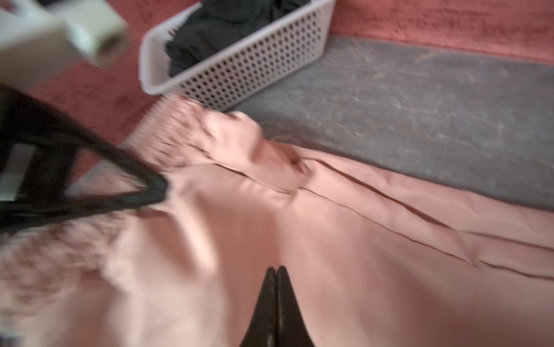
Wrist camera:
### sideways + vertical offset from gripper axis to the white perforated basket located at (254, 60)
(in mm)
left by 26, up by 92

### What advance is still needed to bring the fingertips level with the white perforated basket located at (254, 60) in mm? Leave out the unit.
293

